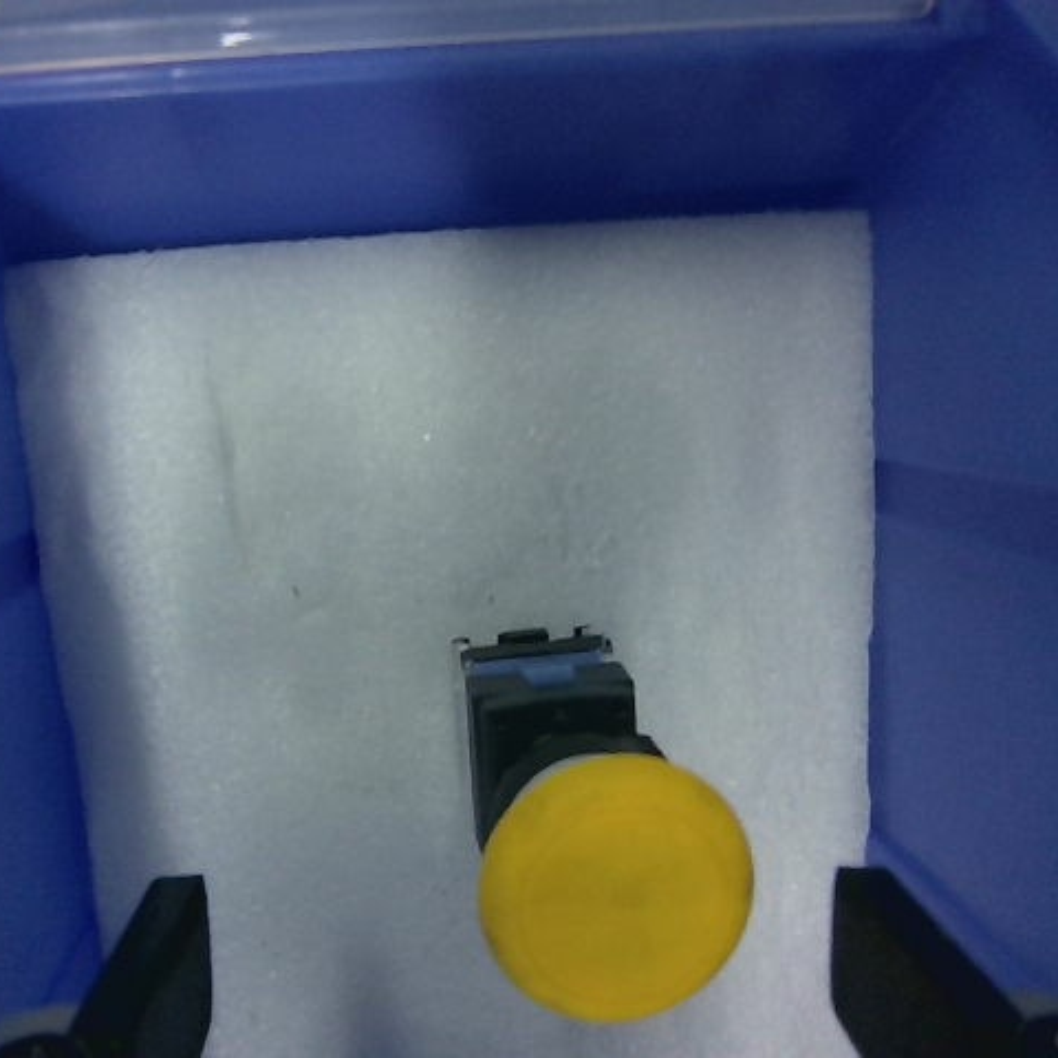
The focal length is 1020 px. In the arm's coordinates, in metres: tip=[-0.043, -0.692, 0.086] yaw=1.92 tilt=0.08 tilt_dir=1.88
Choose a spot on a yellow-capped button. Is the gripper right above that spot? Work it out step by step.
Yellow-capped button: at (616, 889)
Spot straight below the gripper: (512, 899)
Error right in the image ≈ 0.011 m
Error up in the image ≈ 0.012 m
Image right, in the arm's axes = (cos(yaw), sin(yaw)) = (cos(1.92), sin(1.92)) = (-0.342, 0.940)
Image up, in the arm's axes = (-sin(yaw), cos(yaw)) = (-0.940, -0.342)
Move = error right × image right + error up × image up = 0.011 × (-0.342, 0.940) + 0.012 × (-0.940, -0.342) = (-0.015, 0.006) m
Goal = tip + move = (-0.043, -0.692) + (-0.015, 0.006) = (-0.058, -0.686) m
Length of the move = √((-0.015)² + 0.006²) = 0.016 m
Lined up (within 0.02 m)? 0.016 < 0.02, so yes
